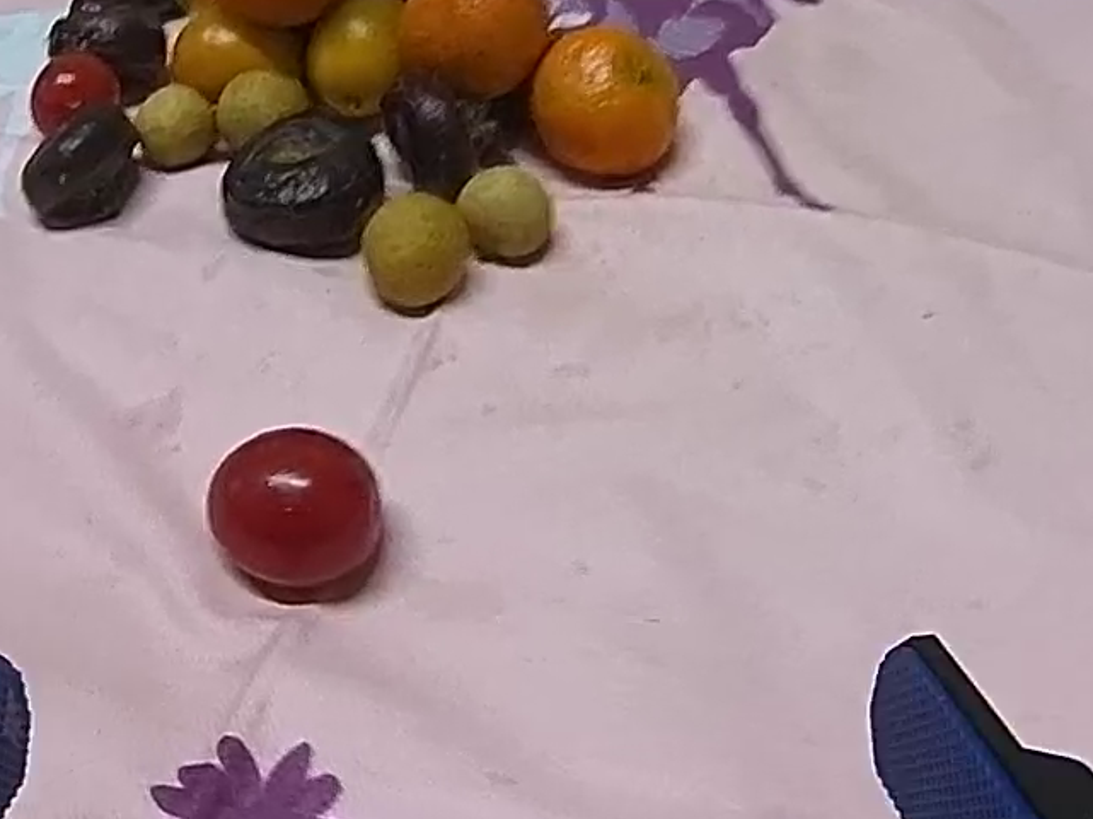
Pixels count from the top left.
Query: Would the yellow fruit seen at (358, 43) be cut away before the middle if you cropped the photo bit by bit from its left side?
Result: Yes.
Query: The yellow fruit seen at (358, 43) sits toward which compass direction, east or west, if this photo was taken with the camera level and looking south?
Result: East.
